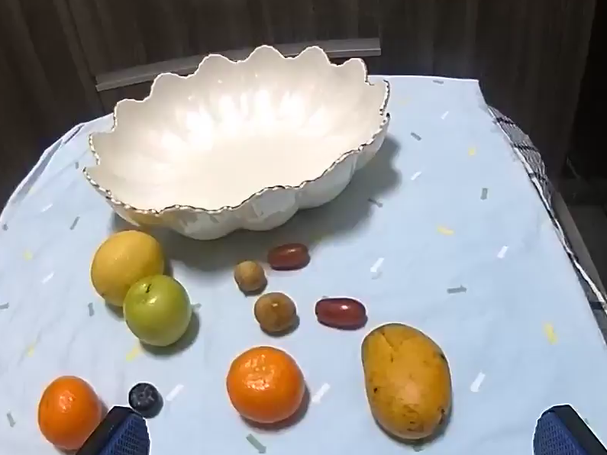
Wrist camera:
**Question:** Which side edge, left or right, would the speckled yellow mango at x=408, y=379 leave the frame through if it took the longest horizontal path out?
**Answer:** Left

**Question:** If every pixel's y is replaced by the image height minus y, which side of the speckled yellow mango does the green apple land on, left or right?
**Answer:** Left

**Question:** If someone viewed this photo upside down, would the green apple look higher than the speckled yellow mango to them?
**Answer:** No

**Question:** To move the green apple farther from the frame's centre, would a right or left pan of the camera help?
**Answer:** Right

